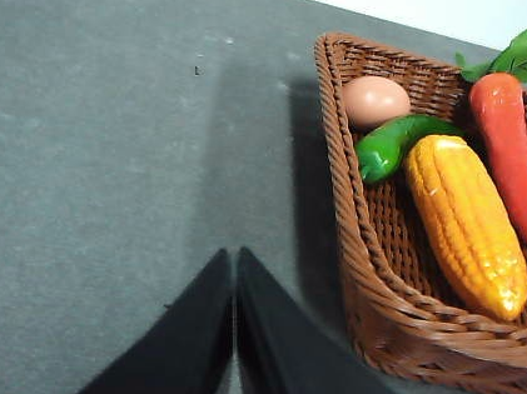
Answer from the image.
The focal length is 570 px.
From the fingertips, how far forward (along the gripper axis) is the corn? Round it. Looks like 0.15 m.
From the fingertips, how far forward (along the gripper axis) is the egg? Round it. Looks like 0.30 m.
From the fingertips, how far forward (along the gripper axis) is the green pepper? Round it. Looks like 0.23 m.
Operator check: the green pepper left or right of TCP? Right for the green pepper.
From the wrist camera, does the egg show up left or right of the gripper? That's right.
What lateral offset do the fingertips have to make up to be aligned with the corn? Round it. Should be 0.12 m to the right.
